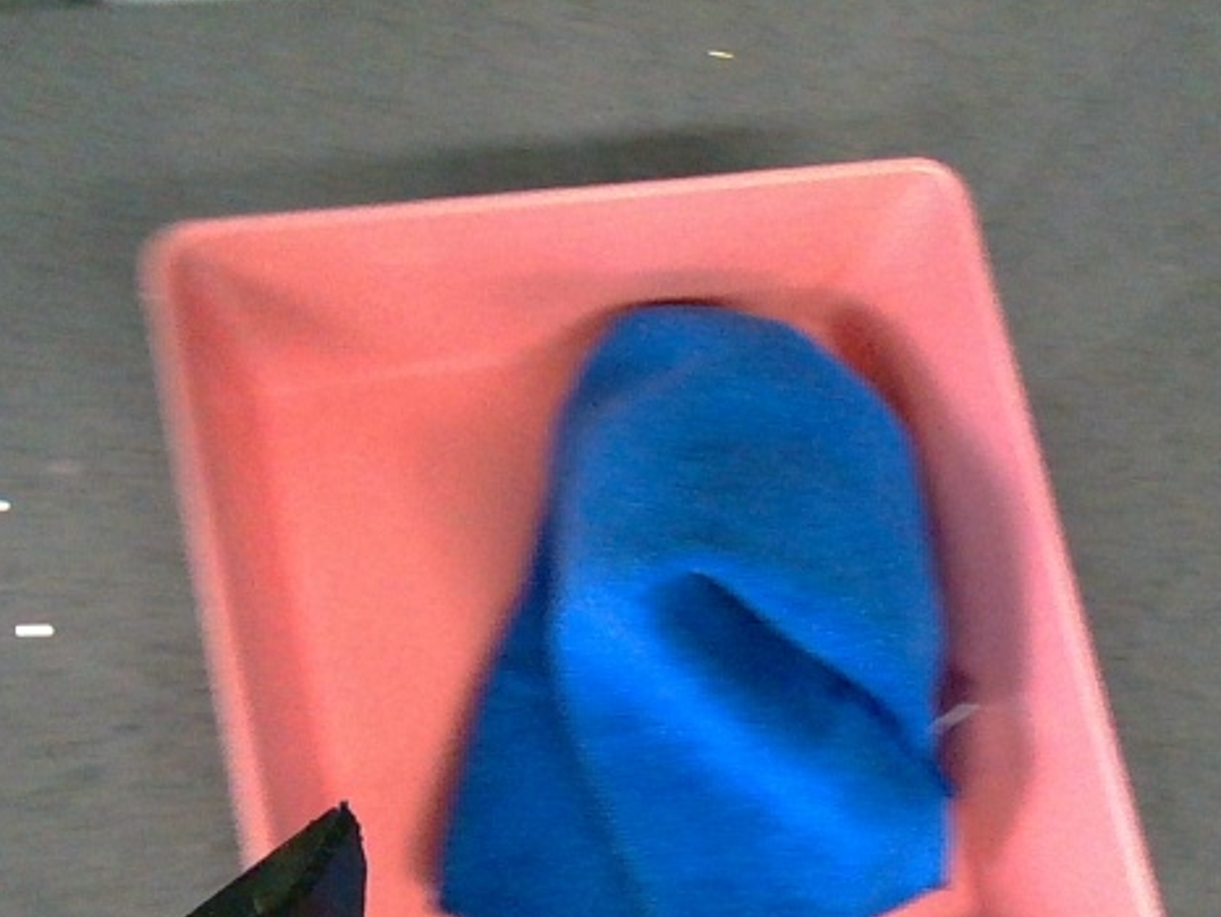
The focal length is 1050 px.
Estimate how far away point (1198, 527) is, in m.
0.427
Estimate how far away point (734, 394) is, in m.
0.303
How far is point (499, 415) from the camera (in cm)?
39.3
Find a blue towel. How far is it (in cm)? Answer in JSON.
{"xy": [711, 661], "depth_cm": 28.8}
